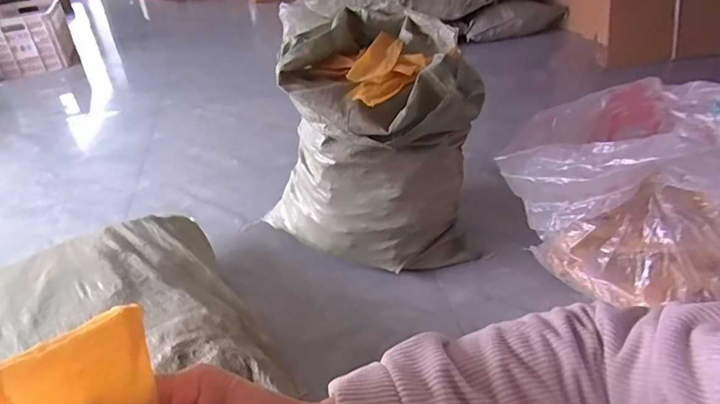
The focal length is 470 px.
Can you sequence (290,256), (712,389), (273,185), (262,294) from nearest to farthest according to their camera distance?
(712,389) → (262,294) → (290,256) → (273,185)

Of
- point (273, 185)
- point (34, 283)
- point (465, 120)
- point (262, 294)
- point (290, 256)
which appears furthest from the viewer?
point (273, 185)

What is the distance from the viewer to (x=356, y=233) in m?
1.087

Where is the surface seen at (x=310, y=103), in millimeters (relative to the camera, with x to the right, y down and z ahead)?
(-95, -187, 894)

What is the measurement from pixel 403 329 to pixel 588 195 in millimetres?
444

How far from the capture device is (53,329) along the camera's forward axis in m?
0.746

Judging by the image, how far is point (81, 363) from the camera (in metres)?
0.203

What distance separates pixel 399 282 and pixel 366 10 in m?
0.655

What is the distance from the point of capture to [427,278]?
3.769ft

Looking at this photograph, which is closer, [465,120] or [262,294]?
[465,120]

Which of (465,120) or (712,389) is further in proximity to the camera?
(465,120)

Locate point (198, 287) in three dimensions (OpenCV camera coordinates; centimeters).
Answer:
(-31.1, 16.6, 90.5)

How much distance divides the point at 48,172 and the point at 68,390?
1.842 meters

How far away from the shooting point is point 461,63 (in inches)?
36.05

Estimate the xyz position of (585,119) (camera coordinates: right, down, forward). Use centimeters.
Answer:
(46.7, -17.2, 98.9)

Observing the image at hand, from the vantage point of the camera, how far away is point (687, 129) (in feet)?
2.996

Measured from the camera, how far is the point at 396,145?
0.980 m

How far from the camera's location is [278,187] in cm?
153.2

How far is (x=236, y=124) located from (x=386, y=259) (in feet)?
3.409

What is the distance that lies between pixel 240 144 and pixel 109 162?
1.722 feet

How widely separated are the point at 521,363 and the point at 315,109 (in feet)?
2.263

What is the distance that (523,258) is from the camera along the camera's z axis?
1174 mm

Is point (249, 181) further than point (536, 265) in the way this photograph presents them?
Yes
